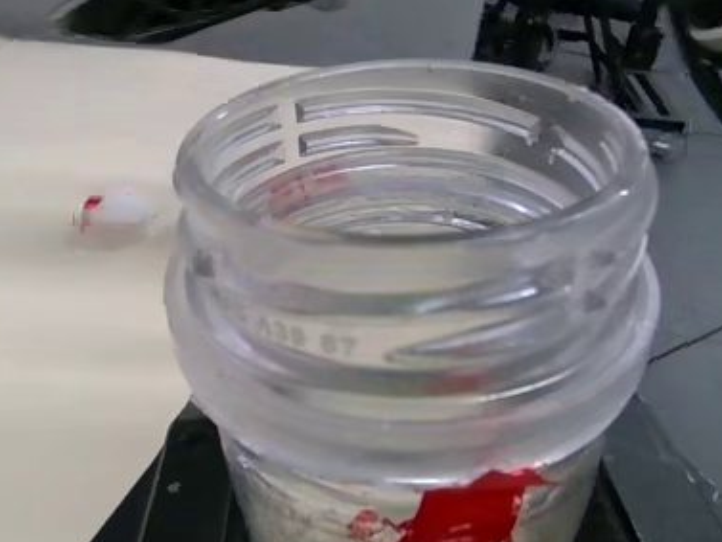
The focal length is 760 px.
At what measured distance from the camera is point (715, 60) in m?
0.30

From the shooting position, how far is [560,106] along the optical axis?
0.07 meters

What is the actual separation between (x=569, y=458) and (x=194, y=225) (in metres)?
0.04

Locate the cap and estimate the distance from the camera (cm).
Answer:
(112,215), 38.5 cm

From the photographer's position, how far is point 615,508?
0.06m

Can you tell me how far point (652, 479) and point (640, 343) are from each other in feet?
0.04

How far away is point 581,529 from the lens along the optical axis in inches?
2.61

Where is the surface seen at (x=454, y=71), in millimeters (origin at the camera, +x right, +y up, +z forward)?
(9, 20, 77)

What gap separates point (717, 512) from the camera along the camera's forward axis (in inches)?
2.43

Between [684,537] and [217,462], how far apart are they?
3.9 cm

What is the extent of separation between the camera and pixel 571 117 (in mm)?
68

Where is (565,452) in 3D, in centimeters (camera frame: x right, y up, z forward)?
(1.6, -1.4, 5.9)

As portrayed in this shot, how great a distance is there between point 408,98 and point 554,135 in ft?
0.05

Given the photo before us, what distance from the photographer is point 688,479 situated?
64 millimetres

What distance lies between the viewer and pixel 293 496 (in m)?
0.06
